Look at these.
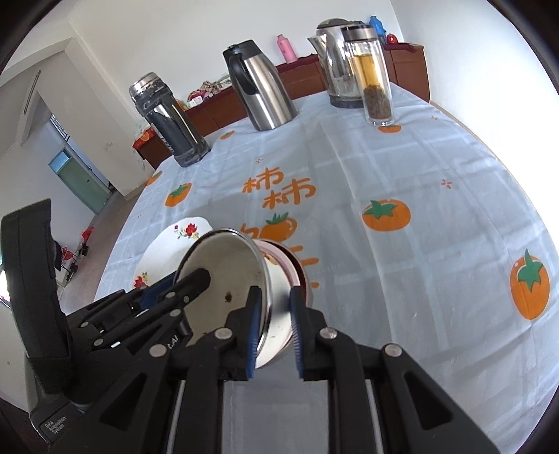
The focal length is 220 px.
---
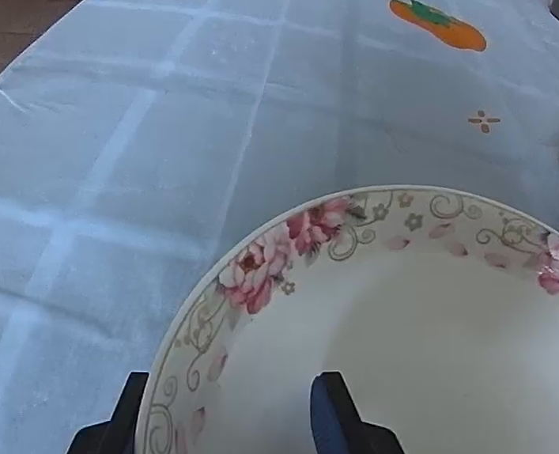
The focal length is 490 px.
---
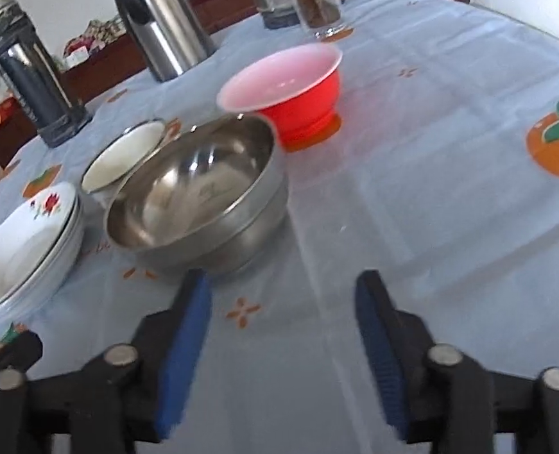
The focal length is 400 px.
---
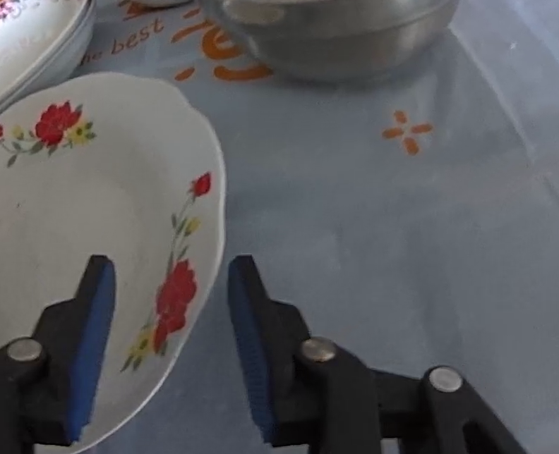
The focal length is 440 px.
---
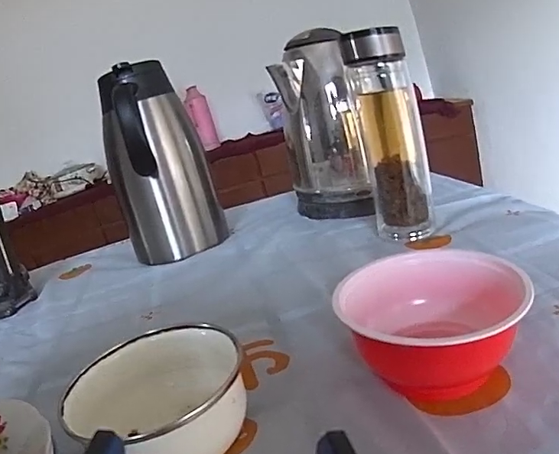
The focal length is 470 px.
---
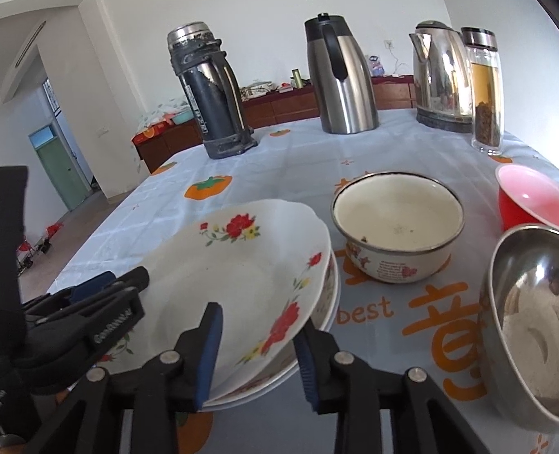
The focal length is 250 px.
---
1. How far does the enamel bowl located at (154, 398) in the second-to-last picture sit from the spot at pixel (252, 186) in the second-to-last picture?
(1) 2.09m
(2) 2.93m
1
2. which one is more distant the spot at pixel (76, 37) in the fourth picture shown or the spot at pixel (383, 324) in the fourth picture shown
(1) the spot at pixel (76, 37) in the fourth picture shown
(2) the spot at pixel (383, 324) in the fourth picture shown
1
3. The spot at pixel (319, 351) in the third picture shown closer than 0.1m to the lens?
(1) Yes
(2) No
2
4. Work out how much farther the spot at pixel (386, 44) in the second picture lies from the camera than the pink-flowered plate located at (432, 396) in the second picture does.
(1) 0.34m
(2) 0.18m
2
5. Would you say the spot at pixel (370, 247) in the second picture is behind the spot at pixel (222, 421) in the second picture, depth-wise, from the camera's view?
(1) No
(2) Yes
2
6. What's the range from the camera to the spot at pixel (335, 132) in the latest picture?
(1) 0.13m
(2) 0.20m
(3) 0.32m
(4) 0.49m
4
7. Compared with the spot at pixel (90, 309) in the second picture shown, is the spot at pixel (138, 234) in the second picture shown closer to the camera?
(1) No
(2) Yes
1
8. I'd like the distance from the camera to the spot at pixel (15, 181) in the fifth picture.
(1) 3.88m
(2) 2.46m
2
